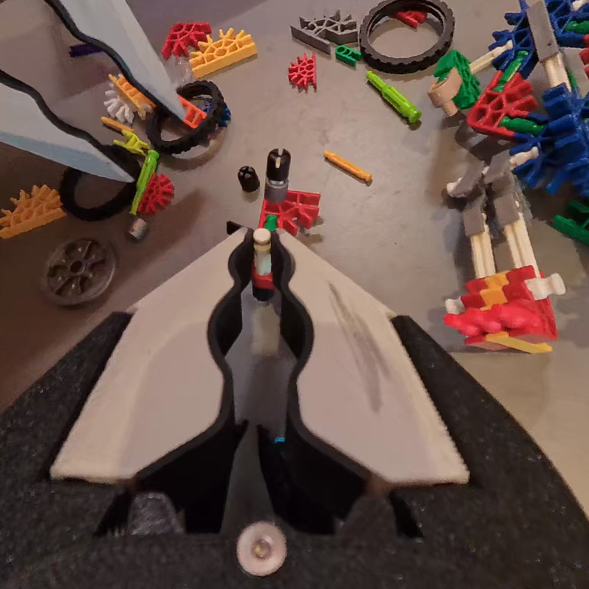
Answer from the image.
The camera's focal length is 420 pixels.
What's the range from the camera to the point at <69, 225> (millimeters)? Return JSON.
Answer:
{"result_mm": 210}
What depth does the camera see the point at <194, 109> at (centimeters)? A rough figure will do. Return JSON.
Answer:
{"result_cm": 21}
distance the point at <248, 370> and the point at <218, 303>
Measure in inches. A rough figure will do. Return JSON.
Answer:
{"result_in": 3}
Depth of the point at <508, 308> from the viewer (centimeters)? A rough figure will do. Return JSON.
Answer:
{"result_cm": 12}
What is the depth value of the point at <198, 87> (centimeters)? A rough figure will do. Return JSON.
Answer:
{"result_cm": 22}
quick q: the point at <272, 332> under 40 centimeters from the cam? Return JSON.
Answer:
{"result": true}
